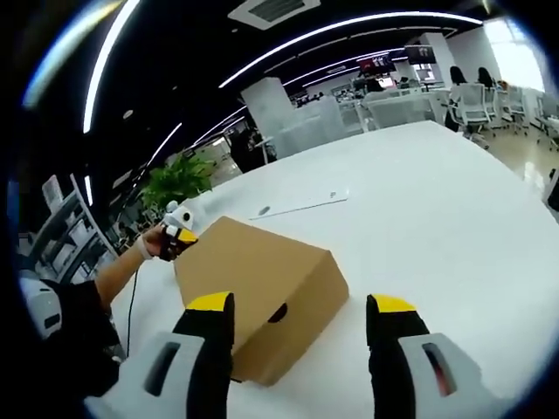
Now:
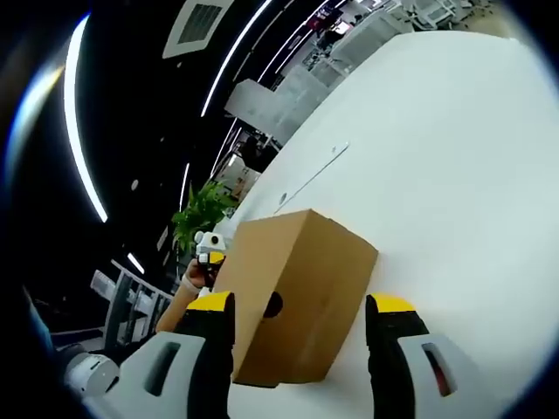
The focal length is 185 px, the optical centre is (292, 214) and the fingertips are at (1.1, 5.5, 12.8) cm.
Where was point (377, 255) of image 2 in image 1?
[349, 295]
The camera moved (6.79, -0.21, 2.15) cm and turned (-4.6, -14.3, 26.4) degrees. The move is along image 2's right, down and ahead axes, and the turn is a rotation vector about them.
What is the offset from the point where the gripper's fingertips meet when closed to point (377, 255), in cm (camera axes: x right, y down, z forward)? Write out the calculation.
Match in image 1: (349, 295)
Lens distortion: too large to triangulate
Depth: about 15.2 cm
Right of the camera: about 7.7 cm
Down from the camera: about 3.7 cm
From the fingertips = (right, down, depth) - fingertips = (7.7, 3.7, 15.2) - (1.1, 5.5, 12.8) = (6.6, -1.8, 2.4) cm
Between the fingers? no
